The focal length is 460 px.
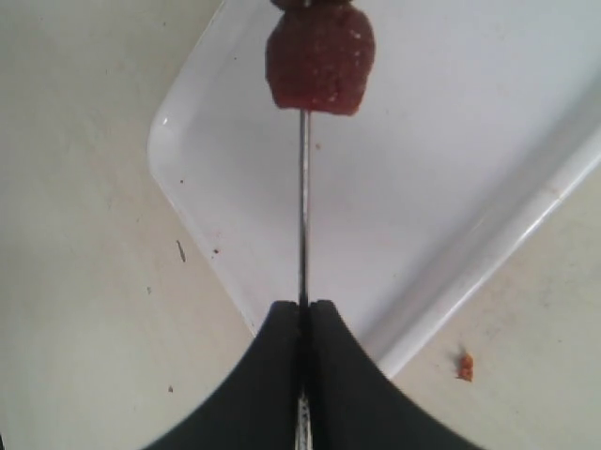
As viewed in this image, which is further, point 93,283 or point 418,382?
point 93,283

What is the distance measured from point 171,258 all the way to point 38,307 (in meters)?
0.142

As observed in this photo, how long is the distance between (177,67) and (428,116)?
168 mm

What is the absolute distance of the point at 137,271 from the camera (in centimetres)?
26.7

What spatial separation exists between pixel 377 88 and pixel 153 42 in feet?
0.579

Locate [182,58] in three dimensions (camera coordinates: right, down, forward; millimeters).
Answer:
(-69, -88, 278)

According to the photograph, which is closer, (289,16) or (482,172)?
(289,16)

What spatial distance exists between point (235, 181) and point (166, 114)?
6.7 centimetres

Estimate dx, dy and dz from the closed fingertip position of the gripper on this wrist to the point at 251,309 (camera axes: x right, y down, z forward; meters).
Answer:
(-0.023, 0.013, 0.088)

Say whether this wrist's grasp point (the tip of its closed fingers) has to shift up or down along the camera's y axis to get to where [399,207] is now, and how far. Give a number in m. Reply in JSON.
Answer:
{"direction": "up", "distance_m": 0.033}

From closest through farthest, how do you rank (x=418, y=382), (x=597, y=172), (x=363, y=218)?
(x=597, y=172)
(x=418, y=382)
(x=363, y=218)

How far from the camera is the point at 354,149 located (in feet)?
0.625

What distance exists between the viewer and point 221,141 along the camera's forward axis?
24.2 centimetres

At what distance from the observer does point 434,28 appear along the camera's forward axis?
179mm

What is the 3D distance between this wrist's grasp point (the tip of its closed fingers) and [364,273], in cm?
6.4

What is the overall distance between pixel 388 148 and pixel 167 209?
0.137 metres

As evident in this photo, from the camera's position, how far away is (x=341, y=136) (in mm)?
196

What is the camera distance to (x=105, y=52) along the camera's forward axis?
33.5 cm

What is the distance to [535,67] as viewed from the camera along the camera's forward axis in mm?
154

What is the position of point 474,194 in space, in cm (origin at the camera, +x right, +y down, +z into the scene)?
(6.0, -0.4, 15.9)

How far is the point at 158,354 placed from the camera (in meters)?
0.244

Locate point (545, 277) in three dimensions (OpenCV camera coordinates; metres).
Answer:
(0.076, 0.022, 0.144)

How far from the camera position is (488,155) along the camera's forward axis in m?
0.158

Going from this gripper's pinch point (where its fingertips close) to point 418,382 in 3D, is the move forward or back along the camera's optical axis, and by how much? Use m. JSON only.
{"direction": "forward", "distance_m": 0.041}

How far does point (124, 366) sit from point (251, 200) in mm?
124

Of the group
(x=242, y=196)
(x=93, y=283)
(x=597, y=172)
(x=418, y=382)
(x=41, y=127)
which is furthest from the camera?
(x=41, y=127)

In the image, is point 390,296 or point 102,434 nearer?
point 390,296
